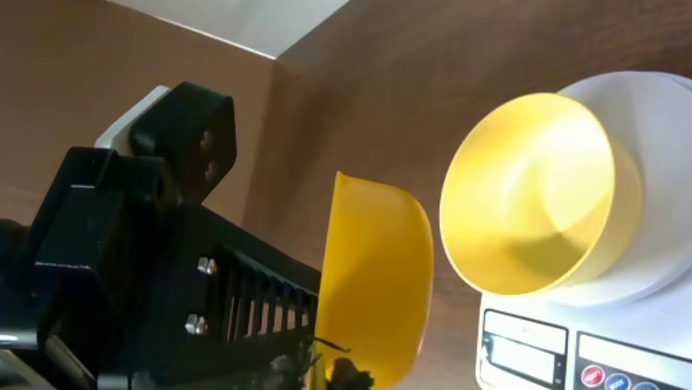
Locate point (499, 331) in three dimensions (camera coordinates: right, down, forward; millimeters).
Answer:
(111, 99, 326)

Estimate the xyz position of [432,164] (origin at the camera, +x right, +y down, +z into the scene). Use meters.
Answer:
(0.088, -0.031, 0.469)

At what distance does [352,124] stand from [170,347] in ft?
1.772

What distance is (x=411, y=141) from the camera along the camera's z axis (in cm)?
51.0

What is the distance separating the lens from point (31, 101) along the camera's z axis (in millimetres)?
805

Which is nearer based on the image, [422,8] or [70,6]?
[422,8]

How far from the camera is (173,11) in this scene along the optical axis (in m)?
0.875

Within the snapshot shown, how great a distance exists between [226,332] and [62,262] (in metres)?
0.060

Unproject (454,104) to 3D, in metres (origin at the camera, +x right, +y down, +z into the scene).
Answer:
(0.108, -0.091, 0.462)

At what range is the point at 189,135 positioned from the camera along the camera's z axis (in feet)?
0.586

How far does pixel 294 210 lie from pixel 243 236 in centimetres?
59.8

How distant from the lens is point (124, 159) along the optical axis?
131 mm

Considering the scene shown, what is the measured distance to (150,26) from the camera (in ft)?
2.965

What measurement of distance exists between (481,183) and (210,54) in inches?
31.54

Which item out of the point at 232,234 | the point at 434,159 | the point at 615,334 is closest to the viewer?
the point at 232,234

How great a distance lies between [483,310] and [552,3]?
0.258 metres

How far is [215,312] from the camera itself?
14.6 centimetres

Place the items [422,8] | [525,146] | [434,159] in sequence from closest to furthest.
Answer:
[525,146]
[434,159]
[422,8]

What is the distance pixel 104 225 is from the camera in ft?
0.383

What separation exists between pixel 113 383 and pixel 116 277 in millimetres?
29

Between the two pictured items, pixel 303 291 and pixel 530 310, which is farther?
pixel 530 310

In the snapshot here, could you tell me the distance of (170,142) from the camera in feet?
0.568
